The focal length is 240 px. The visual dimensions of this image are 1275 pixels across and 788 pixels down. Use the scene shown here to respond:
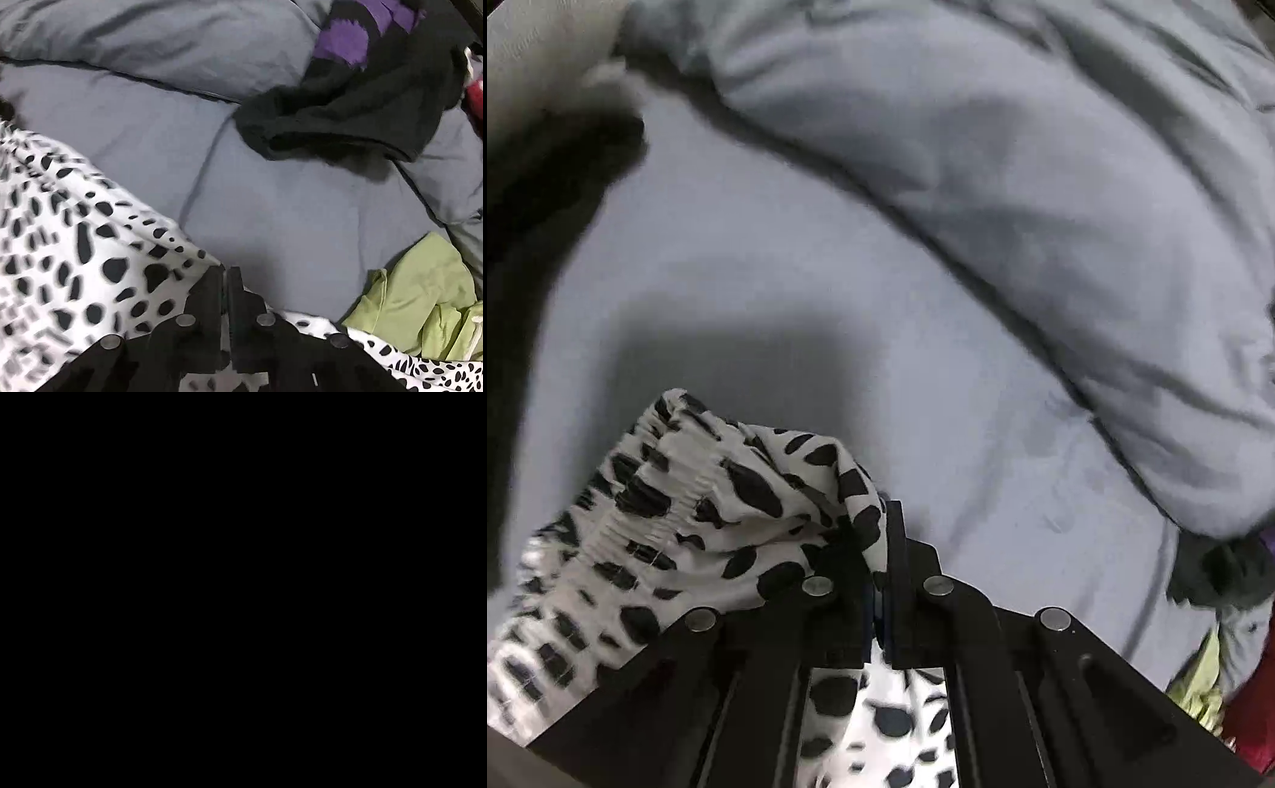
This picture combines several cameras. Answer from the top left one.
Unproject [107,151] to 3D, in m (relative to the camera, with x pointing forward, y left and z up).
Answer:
(0.198, 0.125, 0.043)

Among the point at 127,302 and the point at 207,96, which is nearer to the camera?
the point at 127,302

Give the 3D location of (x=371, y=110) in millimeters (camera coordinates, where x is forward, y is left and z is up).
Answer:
(172, -111, 71)

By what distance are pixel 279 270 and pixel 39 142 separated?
0.825 feet

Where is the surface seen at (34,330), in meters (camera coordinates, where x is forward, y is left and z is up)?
(0.106, 0.153, -0.101)

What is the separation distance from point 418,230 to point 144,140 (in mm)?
330

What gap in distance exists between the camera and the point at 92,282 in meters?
0.134

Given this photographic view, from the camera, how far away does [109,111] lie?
0.218 metres

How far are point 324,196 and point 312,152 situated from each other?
0.050 metres

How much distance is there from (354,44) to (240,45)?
4.33 inches

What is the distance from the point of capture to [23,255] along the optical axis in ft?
0.415

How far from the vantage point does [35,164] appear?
0.507 ft

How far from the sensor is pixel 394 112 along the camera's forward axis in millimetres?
168

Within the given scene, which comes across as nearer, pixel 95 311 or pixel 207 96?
pixel 95 311

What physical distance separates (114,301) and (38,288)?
7.0cm

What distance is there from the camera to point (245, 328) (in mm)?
77

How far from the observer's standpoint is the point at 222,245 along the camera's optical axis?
0.607 feet

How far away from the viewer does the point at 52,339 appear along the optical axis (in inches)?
4.34

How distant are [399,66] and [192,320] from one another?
227mm

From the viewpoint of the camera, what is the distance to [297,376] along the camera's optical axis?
0.172ft

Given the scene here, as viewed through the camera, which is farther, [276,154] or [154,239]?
[276,154]
